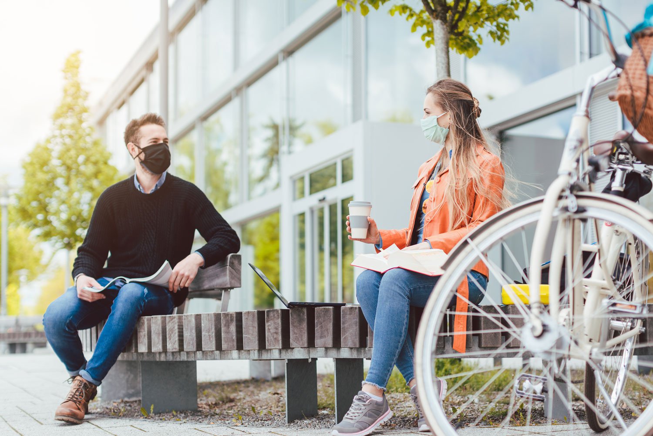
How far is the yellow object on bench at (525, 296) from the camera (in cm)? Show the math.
Edges: (501, 294), (549, 294)
True size ~ 15.2 cm
Apparent size = 549 - 501 = 48 px
Focal length ~ 710 px
Depth = focal length * true size / apparent size = 710 * 15.2 / 48 = 224.8 cm
